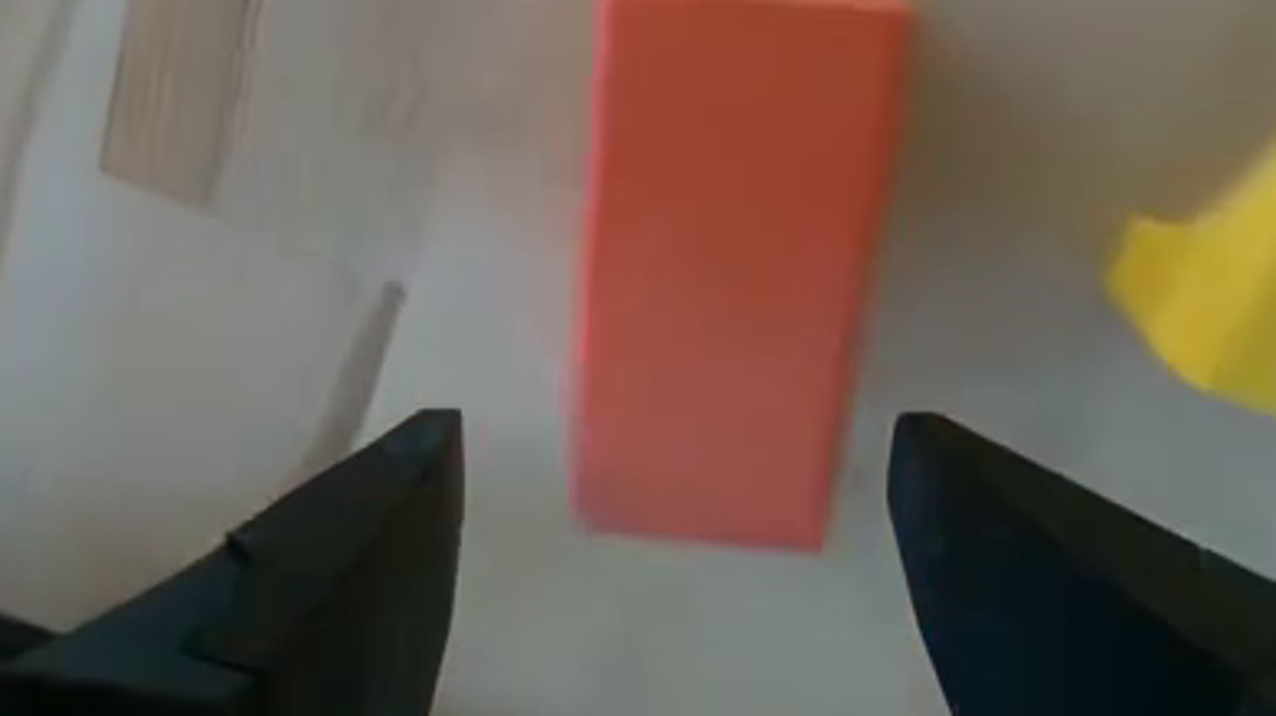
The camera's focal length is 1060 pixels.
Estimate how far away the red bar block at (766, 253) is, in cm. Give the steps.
Real size ≈ 2.8 cm
Edge pixels: (583, 240), (870, 261)
Apparent size = √((870 - 583)² + (261 - 240)²) = 288 px
Distance = focal length · real size / apparent size = 1060 · 2.8 / 288 = 10.3 cm
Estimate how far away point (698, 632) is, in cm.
16.4
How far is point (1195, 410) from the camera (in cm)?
14.1
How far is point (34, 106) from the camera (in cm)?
14.0
